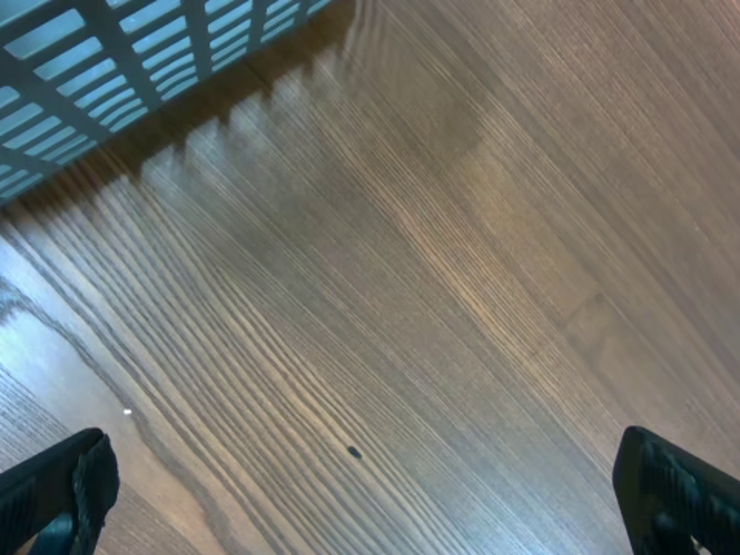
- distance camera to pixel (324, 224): 14.9 inches
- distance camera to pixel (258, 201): 14.5 inches
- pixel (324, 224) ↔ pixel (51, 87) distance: 8.1 inches
